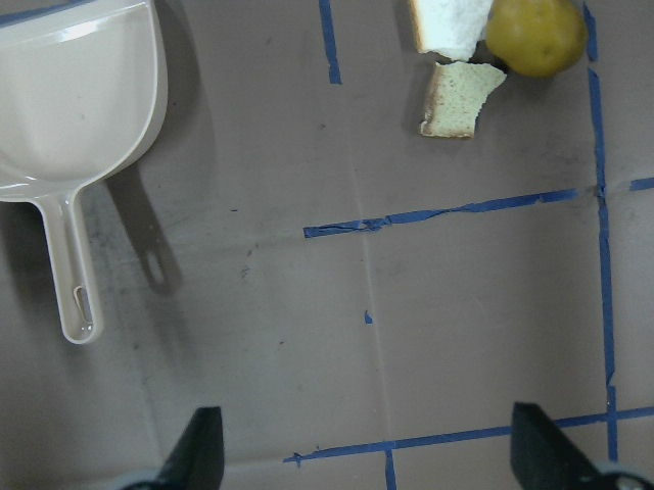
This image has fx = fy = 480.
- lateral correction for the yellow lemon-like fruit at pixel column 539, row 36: right
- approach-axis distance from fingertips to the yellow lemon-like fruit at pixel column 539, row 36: 24.9 centimeters
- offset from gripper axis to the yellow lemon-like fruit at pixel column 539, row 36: 15.8 centimeters to the right, then 20.1 centimeters up
